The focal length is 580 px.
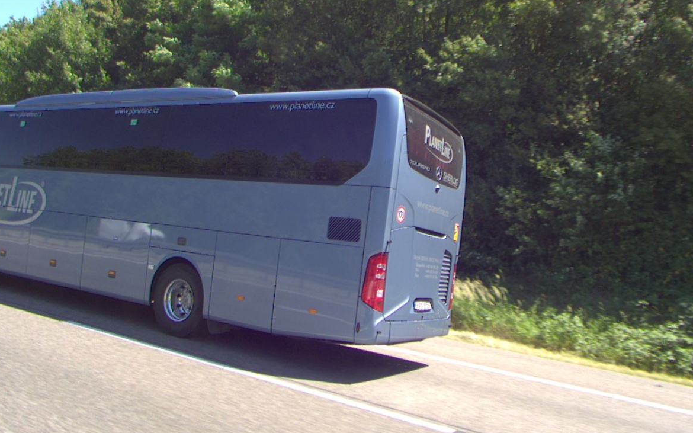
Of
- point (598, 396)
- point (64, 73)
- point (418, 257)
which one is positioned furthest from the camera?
point (64, 73)

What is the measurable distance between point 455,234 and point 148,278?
4848 millimetres

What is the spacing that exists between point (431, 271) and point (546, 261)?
12.6 metres

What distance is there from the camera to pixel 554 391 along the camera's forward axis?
8008 mm

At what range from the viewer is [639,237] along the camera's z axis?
17.8m

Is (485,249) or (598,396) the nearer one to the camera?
(485,249)

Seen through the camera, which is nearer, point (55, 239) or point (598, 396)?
point (598, 396)

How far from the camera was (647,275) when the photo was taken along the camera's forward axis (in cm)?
1524

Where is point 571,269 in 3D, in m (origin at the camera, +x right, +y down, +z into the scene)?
(6.22, 1.42, 16.01)

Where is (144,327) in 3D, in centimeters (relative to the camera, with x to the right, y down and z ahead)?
(-316, 169, 911)

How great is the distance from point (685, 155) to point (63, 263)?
1466cm

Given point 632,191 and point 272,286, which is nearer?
point 272,286

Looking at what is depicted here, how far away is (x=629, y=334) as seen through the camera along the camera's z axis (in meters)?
13.3

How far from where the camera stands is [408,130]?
689cm

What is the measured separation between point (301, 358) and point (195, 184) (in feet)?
9.26

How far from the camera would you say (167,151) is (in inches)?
351

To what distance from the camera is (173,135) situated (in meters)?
9.00

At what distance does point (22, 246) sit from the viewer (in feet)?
34.6

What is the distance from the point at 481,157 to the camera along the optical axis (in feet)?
21.8

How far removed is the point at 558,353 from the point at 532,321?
125 centimetres

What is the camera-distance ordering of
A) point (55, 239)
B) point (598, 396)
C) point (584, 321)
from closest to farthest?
point (598, 396)
point (55, 239)
point (584, 321)

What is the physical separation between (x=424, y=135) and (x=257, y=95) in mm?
2628

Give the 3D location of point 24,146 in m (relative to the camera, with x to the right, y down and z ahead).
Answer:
(-5.88, -1.22, 10.86)
